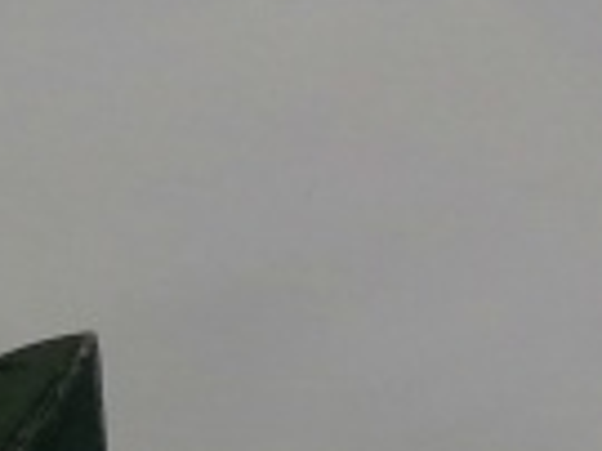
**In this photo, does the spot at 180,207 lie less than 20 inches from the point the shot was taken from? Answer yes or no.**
Yes.

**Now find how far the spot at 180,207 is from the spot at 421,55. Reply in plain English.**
Close to 4 inches.

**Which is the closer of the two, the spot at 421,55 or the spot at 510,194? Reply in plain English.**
The spot at 510,194 is the nearer one.

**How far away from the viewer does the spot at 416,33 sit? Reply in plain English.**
Close to 14 inches.

